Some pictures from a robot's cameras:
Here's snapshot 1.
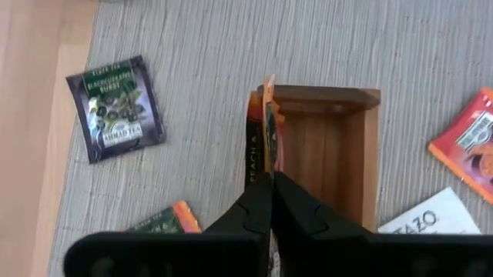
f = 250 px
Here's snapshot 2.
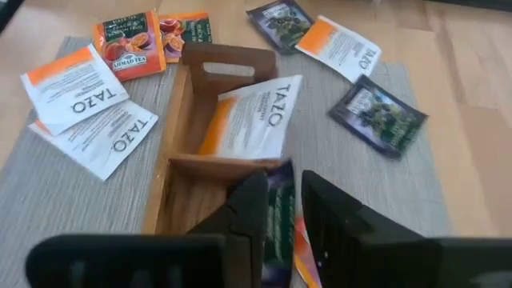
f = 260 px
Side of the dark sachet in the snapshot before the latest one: left.
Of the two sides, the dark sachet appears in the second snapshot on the right.
